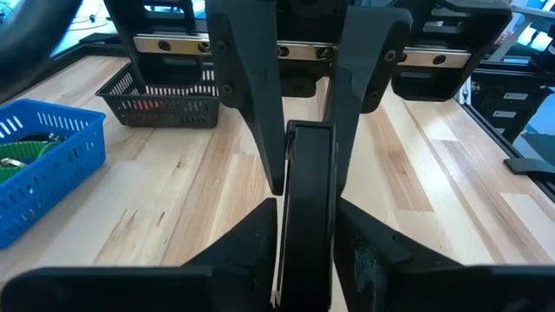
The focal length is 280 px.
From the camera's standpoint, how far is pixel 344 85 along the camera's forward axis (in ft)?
0.367

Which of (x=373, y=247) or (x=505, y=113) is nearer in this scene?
(x=373, y=247)

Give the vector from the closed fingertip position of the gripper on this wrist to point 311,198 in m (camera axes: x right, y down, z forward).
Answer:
(0.000, -0.006, -0.020)

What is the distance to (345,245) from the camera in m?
0.085

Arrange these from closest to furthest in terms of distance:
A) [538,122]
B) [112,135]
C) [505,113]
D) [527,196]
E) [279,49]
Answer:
[279,49]
[527,196]
[112,135]
[505,113]
[538,122]

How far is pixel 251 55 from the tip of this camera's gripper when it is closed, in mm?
64

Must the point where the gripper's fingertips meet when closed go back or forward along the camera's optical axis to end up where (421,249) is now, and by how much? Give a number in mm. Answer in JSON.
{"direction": "back", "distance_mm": 45}

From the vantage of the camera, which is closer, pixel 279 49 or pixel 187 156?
pixel 279 49

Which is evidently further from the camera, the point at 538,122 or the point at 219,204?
the point at 538,122

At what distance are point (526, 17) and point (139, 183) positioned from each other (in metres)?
2.291

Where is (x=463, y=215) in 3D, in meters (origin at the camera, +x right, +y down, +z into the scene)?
(0.189, 0.058, 0.286)

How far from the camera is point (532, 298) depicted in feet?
0.116

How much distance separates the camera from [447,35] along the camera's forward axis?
0.462 feet

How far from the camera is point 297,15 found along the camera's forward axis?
134 millimetres

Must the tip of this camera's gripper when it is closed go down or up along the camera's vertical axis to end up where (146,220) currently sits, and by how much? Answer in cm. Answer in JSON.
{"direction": "down", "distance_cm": 3.9}

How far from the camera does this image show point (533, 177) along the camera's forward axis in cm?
33.9

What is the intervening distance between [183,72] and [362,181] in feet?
0.753

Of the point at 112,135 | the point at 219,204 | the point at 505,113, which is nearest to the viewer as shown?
the point at 219,204

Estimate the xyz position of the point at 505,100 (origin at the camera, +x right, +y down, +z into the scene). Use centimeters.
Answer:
(47.3, -12.3, 58.2)

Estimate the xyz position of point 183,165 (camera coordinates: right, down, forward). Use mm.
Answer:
(-111, 7, 324)

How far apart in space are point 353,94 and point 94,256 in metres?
0.242

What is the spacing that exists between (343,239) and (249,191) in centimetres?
21.9

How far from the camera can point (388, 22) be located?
11.5cm

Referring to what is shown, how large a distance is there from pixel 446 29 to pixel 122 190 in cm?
30.4

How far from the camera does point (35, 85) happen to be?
0.459m

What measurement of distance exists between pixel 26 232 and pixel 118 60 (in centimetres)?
42.6

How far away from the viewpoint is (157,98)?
13.51 inches
